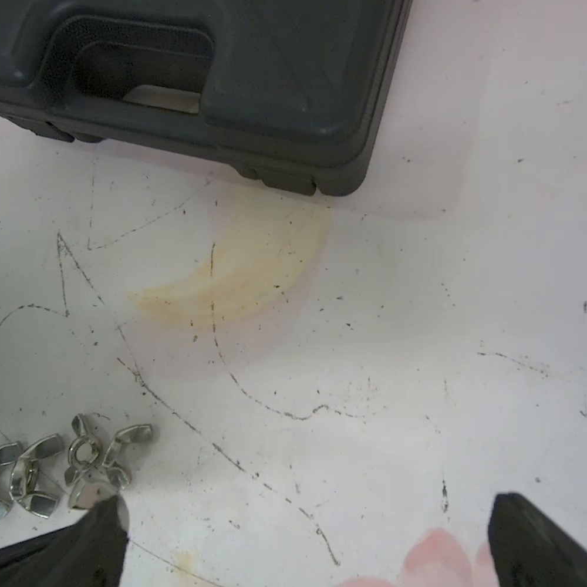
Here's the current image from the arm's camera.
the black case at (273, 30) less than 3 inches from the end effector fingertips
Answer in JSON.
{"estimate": false}

